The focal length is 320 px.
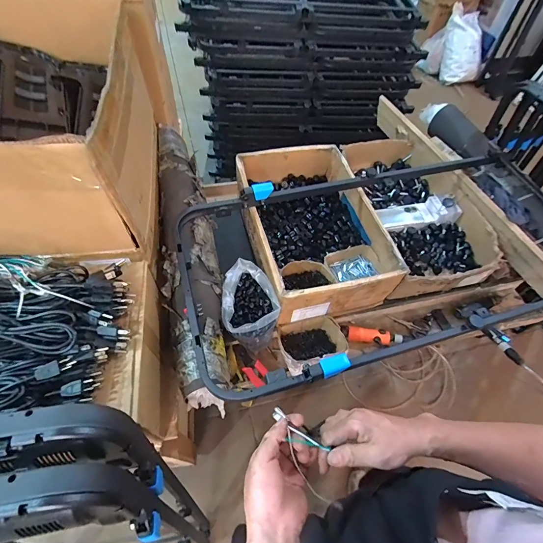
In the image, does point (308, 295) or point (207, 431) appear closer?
point (308, 295)

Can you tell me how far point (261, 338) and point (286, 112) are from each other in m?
1.35

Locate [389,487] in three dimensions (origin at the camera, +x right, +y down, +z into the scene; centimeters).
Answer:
(15.8, 29.0, 42.9)

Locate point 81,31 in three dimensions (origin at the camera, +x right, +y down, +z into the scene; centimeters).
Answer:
(-47.3, -59.7, 79.6)

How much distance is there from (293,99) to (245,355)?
54.02 inches

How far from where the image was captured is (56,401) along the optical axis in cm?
50.8

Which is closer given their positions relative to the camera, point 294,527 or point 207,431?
point 294,527

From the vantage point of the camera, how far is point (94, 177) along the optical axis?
0.51 meters

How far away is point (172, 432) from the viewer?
0.74 meters

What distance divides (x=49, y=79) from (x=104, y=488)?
2.913 ft

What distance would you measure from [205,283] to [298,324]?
29.3 cm

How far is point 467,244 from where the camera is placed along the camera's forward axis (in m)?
1.03

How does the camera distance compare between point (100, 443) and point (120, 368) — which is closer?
point (100, 443)

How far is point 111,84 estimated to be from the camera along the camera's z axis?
57.2cm

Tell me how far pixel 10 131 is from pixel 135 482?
0.68 m

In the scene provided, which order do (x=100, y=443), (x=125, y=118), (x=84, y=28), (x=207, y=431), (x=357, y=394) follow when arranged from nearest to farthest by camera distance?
(x=100, y=443) → (x=125, y=118) → (x=84, y=28) → (x=207, y=431) → (x=357, y=394)

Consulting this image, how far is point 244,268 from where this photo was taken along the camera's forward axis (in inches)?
31.60

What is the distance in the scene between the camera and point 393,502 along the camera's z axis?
386 millimetres

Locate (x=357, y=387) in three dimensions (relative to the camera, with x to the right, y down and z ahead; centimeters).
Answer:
(39.7, 53.6, 148.3)

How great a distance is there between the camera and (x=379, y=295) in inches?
34.62

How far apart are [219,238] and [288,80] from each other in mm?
1004

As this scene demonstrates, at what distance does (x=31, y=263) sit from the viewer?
0.64m

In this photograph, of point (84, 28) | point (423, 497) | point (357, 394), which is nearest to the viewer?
point (423, 497)
